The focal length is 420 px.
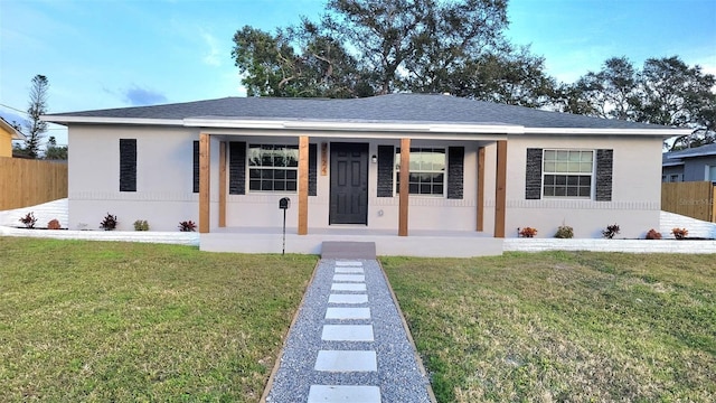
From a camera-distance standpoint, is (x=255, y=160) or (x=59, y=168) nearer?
(x=255, y=160)

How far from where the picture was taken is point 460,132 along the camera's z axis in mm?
8344

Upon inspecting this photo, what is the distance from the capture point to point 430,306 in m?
4.73

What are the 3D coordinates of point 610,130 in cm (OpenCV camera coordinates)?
(567, -160, 955)

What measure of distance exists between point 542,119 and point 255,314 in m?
8.78

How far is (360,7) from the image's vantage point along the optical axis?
23391mm

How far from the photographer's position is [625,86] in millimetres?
28797

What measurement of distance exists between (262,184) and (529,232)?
248 inches

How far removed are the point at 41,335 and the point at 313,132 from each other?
570 centimetres

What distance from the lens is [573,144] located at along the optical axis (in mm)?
9883

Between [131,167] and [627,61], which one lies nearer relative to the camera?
[131,167]

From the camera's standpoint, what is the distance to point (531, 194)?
1001 cm

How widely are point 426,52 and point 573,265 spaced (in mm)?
17845

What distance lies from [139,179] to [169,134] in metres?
1.28

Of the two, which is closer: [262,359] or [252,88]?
[262,359]

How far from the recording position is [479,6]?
77.2 ft

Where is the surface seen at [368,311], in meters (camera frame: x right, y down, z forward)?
(0.12, 1.20, 4.61)

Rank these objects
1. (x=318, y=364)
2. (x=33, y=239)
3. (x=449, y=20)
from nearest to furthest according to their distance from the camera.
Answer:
(x=318, y=364)
(x=33, y=239)
(x=449, y=20)

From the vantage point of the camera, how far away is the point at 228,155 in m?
9.89

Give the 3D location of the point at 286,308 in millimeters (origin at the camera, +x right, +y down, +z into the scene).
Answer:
(-769, 1156, 4598)

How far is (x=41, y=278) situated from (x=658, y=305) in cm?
799

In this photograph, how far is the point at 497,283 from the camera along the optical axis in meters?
6.02

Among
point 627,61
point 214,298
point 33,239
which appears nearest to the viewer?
point 214,298
